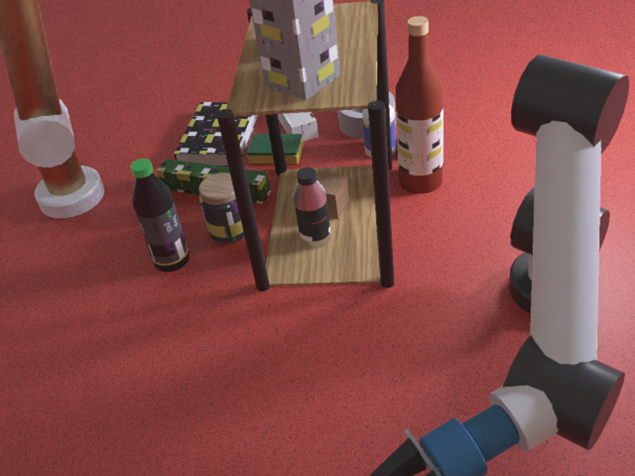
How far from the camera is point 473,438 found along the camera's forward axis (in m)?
0.79

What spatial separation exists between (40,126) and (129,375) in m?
0.45

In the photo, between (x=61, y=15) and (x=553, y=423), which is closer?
(x=553, y=423)

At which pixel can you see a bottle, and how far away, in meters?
(312, 209), 1.157 meters

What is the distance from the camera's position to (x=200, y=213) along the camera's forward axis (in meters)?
1.32

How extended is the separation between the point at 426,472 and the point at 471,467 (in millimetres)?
146

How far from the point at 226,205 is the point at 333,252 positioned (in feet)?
0.61

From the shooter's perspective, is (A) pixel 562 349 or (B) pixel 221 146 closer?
(A) pixel 562 349

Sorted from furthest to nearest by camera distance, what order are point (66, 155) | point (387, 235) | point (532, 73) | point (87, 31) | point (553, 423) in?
point (87, 31) → point (66, 155) → point (387, 235) → point (532, 73) → point (553, 423)

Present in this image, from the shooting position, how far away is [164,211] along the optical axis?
1140 millimetres

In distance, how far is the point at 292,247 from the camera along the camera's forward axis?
1220 mm

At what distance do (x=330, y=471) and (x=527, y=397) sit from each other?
271 mm

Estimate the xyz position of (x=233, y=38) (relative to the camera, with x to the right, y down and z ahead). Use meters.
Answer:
(-0.200, -0.477, 1.794)

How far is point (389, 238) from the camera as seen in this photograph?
1072 mm

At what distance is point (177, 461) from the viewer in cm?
95.4

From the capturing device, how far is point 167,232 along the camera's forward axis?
45.81 inches

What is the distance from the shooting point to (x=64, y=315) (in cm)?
116.7

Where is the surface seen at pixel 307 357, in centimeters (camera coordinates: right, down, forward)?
(-1.5, 16.8, 105.5)
